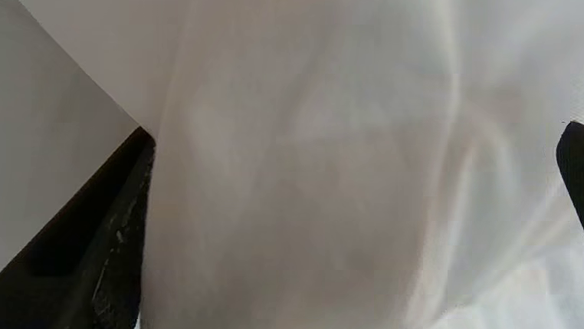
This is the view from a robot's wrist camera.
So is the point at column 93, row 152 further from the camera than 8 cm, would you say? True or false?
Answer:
true
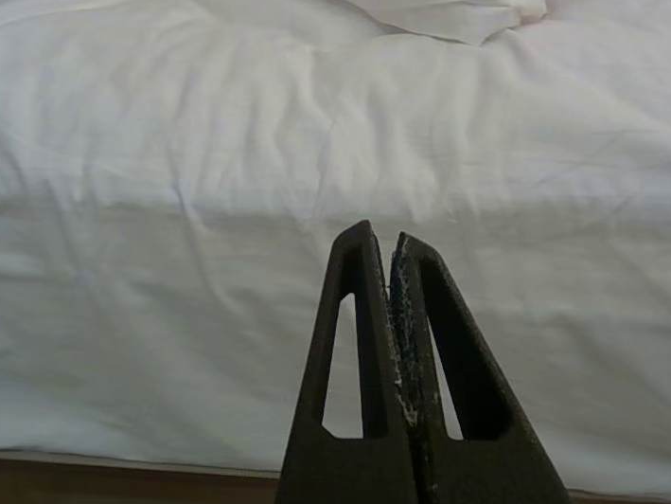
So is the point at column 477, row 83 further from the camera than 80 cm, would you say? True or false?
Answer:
false
